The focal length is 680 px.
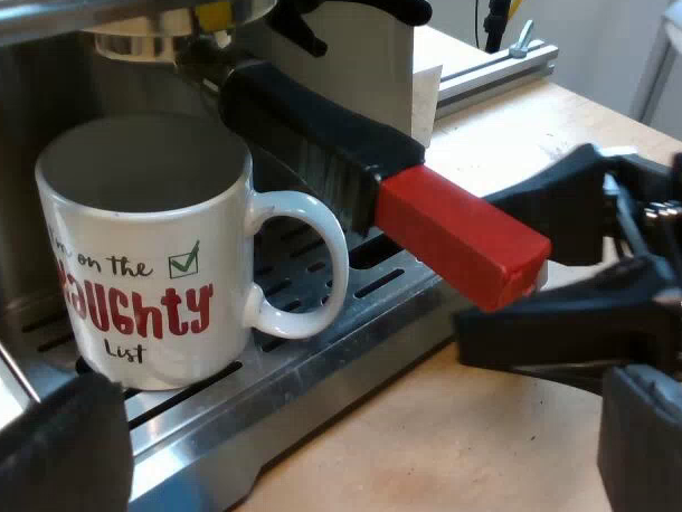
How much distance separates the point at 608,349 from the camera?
0.231m

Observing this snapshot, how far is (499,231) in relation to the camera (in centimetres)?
17.5

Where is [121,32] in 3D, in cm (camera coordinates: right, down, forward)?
(-6.7, -6.8, 21.0)

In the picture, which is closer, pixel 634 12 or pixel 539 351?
pixel 539 351

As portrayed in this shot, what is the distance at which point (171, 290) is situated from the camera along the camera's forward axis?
0.264 metres

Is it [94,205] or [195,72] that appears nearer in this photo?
[195,72]

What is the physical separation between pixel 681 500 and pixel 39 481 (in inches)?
3.41

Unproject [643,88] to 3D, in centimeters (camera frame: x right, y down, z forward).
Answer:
(64.6, -35.7, 145.6)

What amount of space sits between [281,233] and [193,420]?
0.455 feet

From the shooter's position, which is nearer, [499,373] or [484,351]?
[484,351]

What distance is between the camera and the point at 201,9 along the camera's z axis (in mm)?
210

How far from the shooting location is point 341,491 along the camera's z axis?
33.0cm

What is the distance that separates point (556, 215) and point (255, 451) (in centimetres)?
17.0

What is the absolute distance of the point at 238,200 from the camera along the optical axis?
0.864ft

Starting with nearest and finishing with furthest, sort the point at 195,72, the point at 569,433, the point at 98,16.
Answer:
the point at 98,16 < the point at 195,72 < the point at 569,433

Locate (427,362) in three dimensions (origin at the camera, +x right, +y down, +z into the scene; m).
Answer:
(0.051, 0.063, 0.398)

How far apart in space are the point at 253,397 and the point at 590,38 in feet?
4.702

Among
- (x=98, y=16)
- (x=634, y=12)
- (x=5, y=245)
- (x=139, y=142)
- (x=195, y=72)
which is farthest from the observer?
(x=634, y=12)

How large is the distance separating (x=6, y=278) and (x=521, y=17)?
151.7 centimetres

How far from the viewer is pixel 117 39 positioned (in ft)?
0.768

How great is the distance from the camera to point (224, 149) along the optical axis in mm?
279

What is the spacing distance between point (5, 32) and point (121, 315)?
0.131 meters

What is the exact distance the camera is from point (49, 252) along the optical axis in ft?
1.075
